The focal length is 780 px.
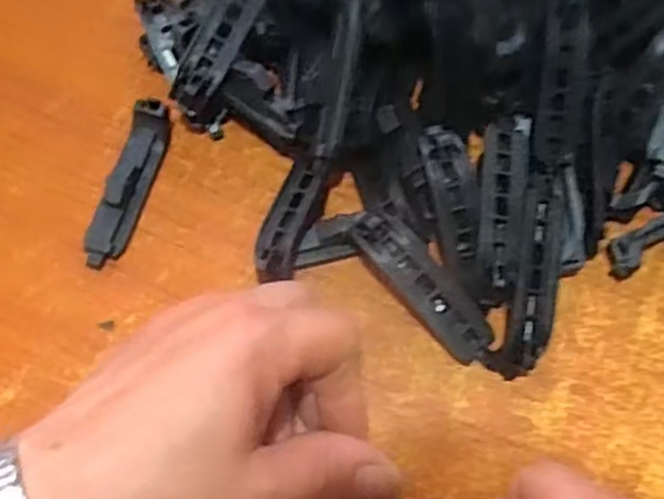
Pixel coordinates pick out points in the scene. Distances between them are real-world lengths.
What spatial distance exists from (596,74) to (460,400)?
0.473 feet

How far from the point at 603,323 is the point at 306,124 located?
145 mm

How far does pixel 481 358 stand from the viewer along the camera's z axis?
308 mm

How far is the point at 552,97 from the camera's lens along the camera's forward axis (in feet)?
1.030

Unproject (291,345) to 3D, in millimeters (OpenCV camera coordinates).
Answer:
(-13, 30, 244)

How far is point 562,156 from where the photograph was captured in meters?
0.317

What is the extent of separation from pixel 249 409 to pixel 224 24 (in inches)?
7.03

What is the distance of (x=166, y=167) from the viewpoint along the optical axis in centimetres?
34.5

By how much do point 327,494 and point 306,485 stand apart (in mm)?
11

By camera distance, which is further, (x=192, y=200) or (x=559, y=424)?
(x=192, y=200)

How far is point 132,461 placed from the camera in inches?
8.32

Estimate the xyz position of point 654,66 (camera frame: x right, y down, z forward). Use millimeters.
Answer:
(130, -74, 311)

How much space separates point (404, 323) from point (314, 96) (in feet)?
0.324

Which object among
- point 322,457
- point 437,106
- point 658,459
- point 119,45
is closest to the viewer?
point 322,457

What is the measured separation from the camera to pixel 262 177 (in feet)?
1.122

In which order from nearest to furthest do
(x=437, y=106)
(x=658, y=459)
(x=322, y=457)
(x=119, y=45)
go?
(x=322, y=457) → (x=658, y=459) → (x=437, y=106) → (x=119, y=45)

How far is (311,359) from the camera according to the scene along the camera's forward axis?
25.1cm

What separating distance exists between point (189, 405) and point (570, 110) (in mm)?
195

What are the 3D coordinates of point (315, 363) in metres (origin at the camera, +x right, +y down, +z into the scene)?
(-0.005, 0.037, 0.254)

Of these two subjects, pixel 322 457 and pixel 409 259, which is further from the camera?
pixel 409 259

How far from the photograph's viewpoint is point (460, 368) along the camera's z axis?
12.12 inches

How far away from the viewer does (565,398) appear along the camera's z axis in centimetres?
30.1

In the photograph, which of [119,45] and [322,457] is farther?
[119,45]
